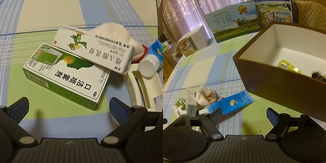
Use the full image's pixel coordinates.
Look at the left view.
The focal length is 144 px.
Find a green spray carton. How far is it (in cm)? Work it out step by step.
Position in the image: (65, 76)
Endpoints: (57, 94), (73, 56)
Apparent span = sqrt((73 - 57)**2 + (94 - 56)**2) = 41 px
Actual span ~ 5.9 cm
Distance from the camera = focal length * actual span / apparent span = 144 * 5.9 / 41 = 20.7 cm
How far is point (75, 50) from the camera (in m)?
0.209
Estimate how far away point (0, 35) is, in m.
0.276
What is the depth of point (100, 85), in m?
0.181
